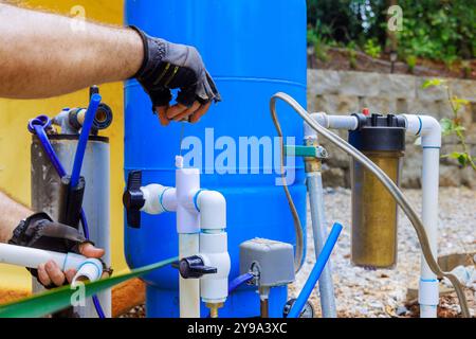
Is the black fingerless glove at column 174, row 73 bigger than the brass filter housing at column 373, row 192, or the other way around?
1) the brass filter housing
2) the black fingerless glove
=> 1)
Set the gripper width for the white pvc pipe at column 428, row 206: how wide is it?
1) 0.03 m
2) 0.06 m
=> 1)
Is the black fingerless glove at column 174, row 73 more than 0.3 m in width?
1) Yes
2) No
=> 2)
